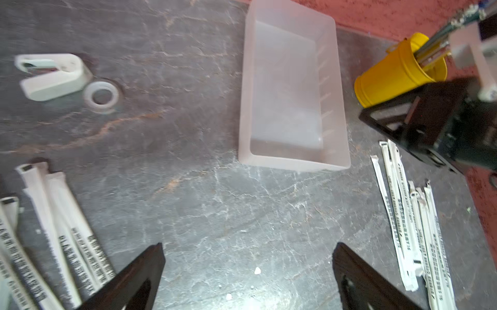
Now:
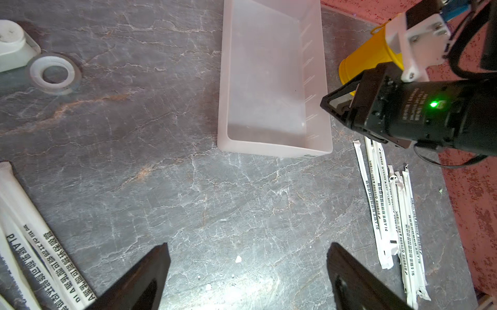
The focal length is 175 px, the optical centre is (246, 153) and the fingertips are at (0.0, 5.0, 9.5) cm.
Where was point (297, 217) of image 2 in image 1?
[315, 231]
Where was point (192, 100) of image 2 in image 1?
[216, 117]
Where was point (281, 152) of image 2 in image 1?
[299, 166]
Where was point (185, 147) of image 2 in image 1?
[209, 160]
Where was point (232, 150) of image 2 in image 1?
[252, 164]
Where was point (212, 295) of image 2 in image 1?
[232, 305]
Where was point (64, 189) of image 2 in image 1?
[105, 197]
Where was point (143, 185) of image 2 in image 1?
[171, 195]
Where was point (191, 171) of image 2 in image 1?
[214, 183]
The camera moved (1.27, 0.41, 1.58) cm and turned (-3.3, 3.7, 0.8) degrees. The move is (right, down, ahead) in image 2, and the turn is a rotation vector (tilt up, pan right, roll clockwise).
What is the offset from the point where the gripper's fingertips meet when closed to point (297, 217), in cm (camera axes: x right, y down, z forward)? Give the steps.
Match in image 1: (315, 231)
Lens distortion: small
With the camera's turn undone = (315, 231) rotated by (3.3, -3.7, -0.8) degrees = (302, 217)
Parallax in x = 302 - 297 = 5 px, too small to triangulate
Depth by eye ≈ 28.9 cm
Right of the camera ≈ 8.5 cm
Down from the camera ≈ 9.9 cm
From the fingertips = (right, down, depth) - fingertips = (8.5, 9.9, 28.9) - (0.0, 5.0, 9.5) = (8.5, 4.9, 19.4) cm
Between the fingers? no
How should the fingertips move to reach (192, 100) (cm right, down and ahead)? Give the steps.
Match in image 1: (216, 117)
Lens distortion: small
With the camera's turn undone = (216, 117) rotated by (3.3, -3.7, -0.8) degrees = (203, 106)
Parallax in x = 203 - 192 = 11 px
Pixels from centre = 203 - 246 = -43 px
Depth = (focal length × move right - pixels from centre × move ahead) / parallax = (175 × 1.27 - (-43) × 1.58) / 11 = (222.25 - (-67.94)) / 11 = 290.19 / 11 = 26.4 cm
Right of the camera ≈ -8.2 cm
Down from the camera ≈ -7.6 cm
From the fingertips = (right, down, depth) - fingertips = (-8.2, -7.6, 26.4) - (0.0, 5.0, 9.5) = (-8.2, -12.6, 16.9) cm
Between the fingers? no
